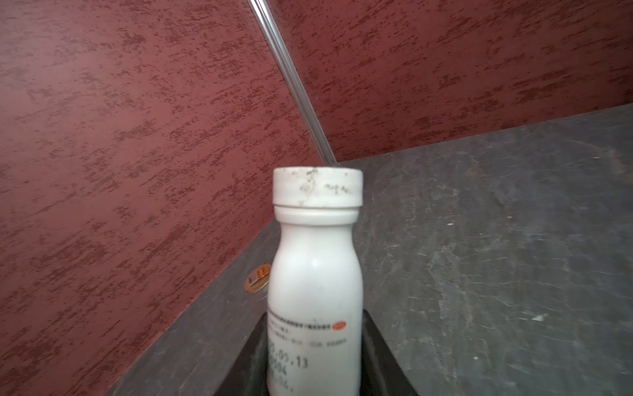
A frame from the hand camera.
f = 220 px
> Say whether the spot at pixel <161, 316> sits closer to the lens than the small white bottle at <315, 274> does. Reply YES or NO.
NO
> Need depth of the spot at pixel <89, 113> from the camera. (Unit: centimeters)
approximately 38.7cm
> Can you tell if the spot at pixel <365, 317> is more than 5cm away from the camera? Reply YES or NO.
YES
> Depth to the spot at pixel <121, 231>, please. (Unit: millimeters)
approximately 413mm
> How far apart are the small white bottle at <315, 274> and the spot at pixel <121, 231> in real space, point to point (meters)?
approximately 0.499m
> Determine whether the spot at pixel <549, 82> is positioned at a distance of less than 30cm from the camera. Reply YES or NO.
NO
